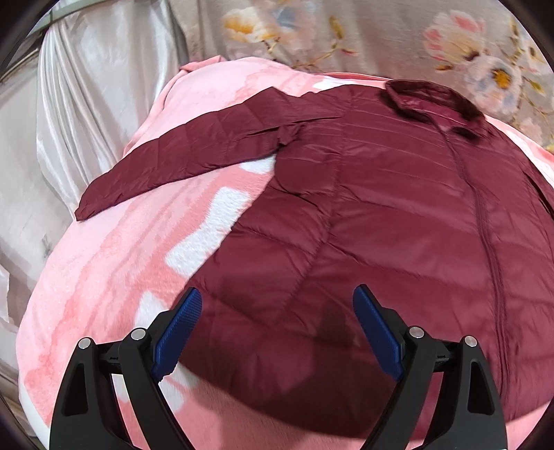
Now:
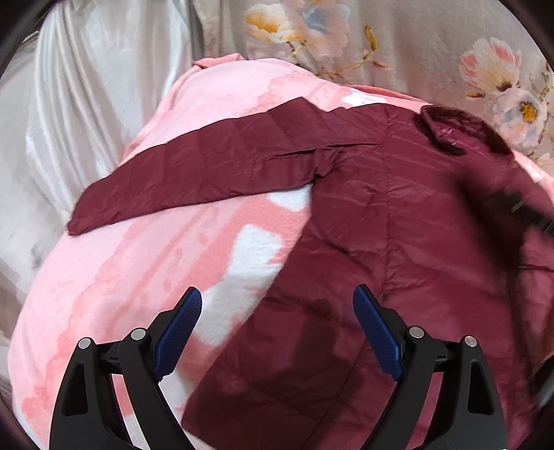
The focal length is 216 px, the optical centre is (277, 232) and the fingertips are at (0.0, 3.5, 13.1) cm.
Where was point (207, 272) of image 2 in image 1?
[190, 224]
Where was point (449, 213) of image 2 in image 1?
[403, 163]
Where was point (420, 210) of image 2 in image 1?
[373, 162]
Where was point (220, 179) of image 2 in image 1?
[202, 157]
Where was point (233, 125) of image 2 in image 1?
[214, 116]
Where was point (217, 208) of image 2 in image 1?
[199, 179]
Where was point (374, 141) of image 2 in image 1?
[335, 115]
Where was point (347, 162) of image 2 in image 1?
[307, 133]
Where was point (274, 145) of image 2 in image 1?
[247, 128]
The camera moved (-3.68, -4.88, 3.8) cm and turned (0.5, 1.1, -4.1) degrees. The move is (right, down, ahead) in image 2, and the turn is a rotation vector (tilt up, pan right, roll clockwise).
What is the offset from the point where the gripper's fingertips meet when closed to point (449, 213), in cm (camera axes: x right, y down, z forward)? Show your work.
Match in image 1: (403, 163)
Lens distortion: too large to triangulate
Depth by eye: about 18.2 cm
Right of the camera: about 18.9 cm
Down from the camera: about -2.2 cm
Offset = (right, down, depth) - fingertips = (18.9, -2.2, 18.2) - (0.0, 3.5, 13.1) = (18.9, -5.7, 5.1) cm
Would closing now pinch that exact spot? no
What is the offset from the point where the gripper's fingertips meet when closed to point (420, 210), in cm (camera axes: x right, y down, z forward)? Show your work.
Match in image 1: (373, 162)
Lens distortion: too large to triangulate
Depth by eye: about 18.8 cm
Right of the camera: about 14.8 cm
Down from the camera: about -2.4 cm
Offset = (right, down, depth) - fingertips = (14.8, -2.4, 18.8) - (0.0, 3.5, 13.1) = (14.8, -5.9, 5.7) cm
Would closing now pinch that exact spot? no
